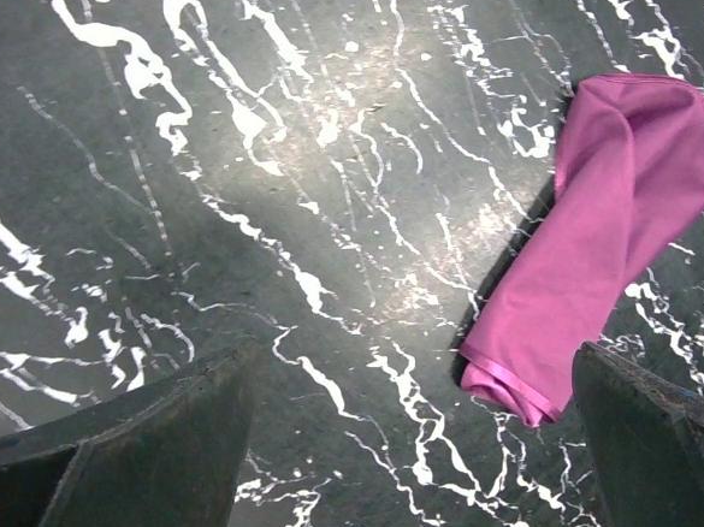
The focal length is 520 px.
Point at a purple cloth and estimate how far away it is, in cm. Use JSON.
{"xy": [644, 171], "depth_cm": 36.7}
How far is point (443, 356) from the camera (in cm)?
37.7
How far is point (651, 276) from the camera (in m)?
0.425
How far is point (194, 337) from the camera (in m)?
0.323
